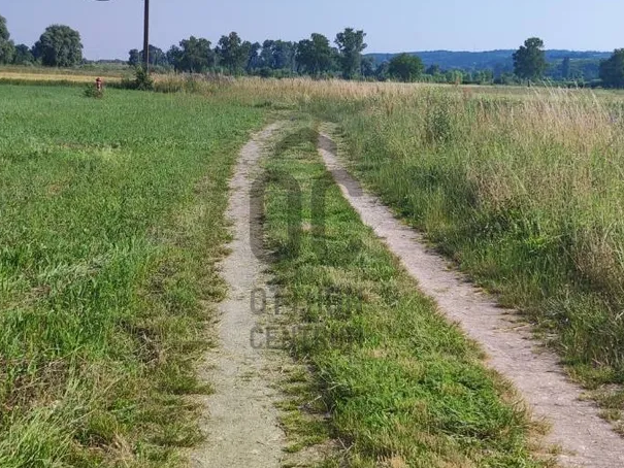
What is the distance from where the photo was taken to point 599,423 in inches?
139

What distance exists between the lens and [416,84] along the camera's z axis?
2568 cm

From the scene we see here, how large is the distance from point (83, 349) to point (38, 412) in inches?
31.9

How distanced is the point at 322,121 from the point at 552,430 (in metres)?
21.9

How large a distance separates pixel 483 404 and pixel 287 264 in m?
3.01

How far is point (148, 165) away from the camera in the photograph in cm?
1133

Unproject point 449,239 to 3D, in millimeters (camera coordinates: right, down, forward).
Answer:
(1453, 60, 7367)

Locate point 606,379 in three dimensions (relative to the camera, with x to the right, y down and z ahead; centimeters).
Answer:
(172, 85, 406)

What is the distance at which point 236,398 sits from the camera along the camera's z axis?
3734mm

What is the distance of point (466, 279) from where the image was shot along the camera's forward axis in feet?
20.2

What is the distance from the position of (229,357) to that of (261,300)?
1.14 m

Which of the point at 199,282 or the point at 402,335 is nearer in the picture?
the point at 402,335

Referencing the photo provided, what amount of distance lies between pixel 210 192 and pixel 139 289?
4820 mm

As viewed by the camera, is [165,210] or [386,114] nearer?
[165,210]

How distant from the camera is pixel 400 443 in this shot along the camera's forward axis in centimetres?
312

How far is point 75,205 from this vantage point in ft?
25.3

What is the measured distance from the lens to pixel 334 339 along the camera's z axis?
4478mm

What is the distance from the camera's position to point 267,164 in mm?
13056

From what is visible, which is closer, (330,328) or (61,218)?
(330,328)

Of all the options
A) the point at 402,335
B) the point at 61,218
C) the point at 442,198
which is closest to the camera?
the point at 402,335

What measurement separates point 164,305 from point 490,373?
2320mm

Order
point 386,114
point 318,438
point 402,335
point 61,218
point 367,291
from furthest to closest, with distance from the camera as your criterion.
1. point 386,114
2. point 61,218
3. point 367,291
4. point 402,335
5. point 318,438

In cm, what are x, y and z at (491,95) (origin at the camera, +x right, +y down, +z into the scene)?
(403, -311, 1563)
